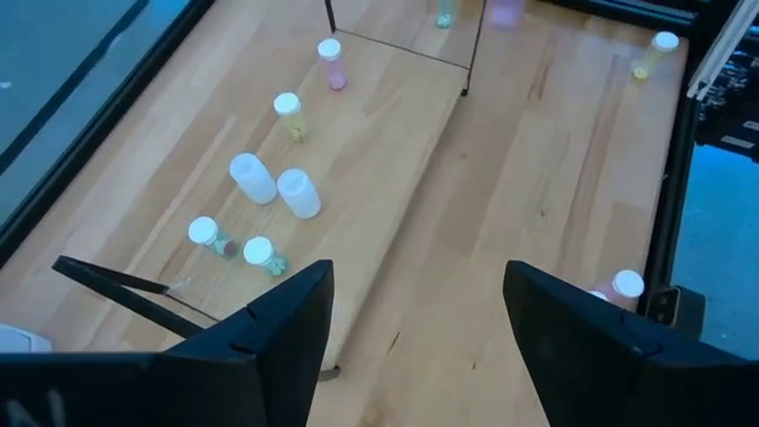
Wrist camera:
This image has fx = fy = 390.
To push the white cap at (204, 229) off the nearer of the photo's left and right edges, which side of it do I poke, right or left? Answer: Right.
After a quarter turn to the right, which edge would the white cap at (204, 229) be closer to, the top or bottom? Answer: Top.
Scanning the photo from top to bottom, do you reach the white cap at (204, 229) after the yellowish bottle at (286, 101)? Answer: Yes.
